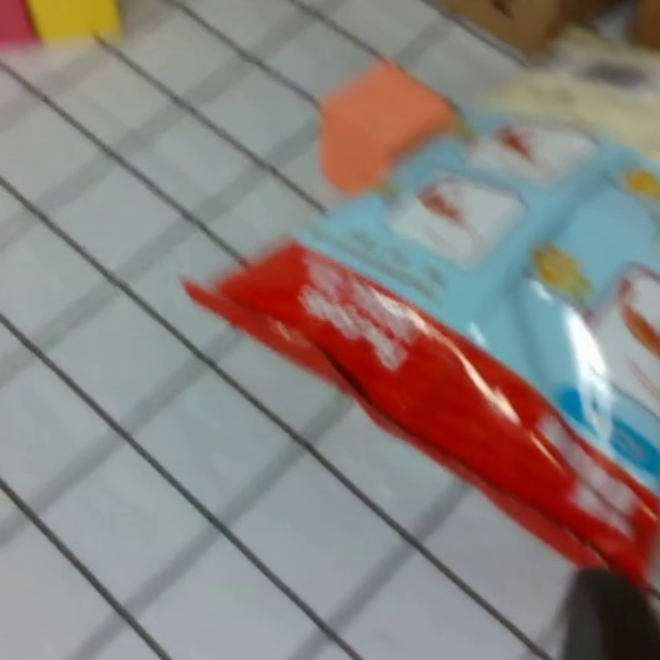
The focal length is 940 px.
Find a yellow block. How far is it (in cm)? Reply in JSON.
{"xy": [66, 11], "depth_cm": 40.8}
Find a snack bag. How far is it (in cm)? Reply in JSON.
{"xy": [533, 299], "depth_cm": 27.4}
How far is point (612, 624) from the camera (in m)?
0.098
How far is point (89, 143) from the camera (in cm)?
39.2
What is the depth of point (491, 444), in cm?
27.0
